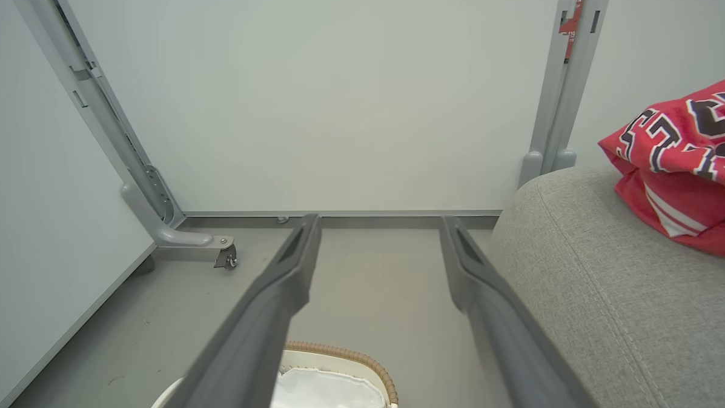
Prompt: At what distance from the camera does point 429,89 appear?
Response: approximately 621 mm

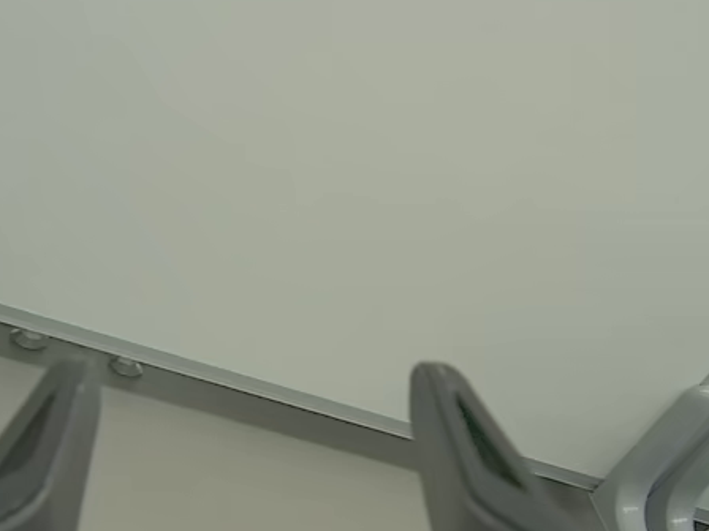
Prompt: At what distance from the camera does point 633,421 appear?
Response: approximately 885 mm

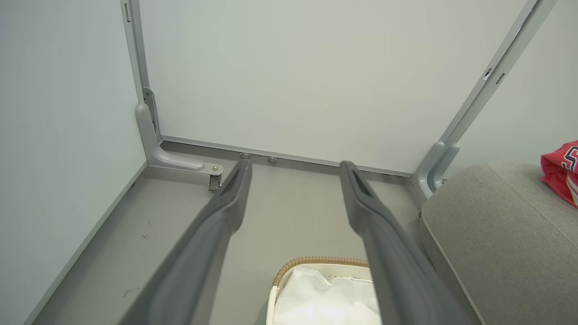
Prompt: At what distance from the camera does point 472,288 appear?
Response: approximately 460 mm

